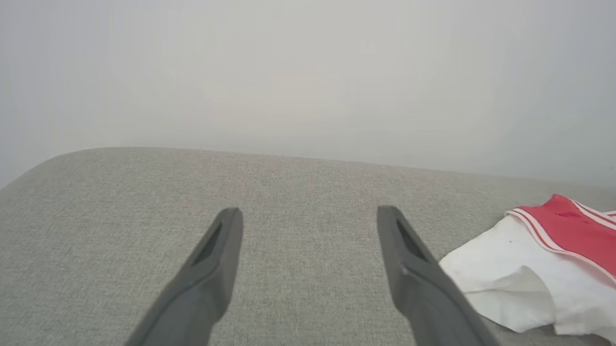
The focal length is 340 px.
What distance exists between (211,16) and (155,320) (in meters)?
0.441

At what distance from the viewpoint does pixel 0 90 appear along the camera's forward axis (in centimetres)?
48.5

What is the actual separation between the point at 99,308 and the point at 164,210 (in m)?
0.101

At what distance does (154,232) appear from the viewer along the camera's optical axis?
0.924ft

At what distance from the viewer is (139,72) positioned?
0.472 m

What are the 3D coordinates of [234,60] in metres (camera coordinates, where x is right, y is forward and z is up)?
(-0.101, 0.464, 0.155)

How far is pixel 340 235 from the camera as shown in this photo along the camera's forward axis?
0.934 ft

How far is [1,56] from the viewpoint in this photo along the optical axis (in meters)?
0.455

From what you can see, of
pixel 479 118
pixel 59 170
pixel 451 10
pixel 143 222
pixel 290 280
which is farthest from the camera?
pixel 479 118

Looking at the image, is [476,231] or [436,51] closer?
[476,231]

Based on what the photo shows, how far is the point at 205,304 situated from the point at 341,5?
0.436 metres

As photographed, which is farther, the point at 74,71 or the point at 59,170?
the point at 74,71

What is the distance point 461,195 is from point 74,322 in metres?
0.338

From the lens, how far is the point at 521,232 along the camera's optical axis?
0.277 meters

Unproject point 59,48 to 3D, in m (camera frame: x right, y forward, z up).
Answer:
(-0.337, 0.451, 0.168)

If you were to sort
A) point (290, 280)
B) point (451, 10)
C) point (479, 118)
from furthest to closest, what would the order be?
point (479, 118) → point (451, 10) → point (290, 280)

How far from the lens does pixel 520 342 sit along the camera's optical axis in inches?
8.26

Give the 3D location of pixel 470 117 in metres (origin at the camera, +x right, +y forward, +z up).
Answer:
(0.258, 0.532, 0.088)

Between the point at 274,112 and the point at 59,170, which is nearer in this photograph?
the point at 59,170

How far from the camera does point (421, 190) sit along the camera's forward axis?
34.9 cm

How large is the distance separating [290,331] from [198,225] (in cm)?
12.4

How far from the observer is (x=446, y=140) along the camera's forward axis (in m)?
0.552

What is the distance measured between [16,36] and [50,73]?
59mm
